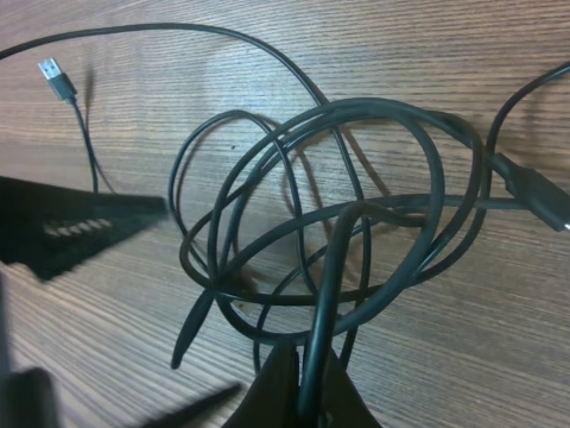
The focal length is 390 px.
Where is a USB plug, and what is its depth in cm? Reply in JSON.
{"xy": [56, 77], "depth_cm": 31.0}
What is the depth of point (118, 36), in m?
0.286
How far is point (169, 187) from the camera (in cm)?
26.8
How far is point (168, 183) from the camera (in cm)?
27.0
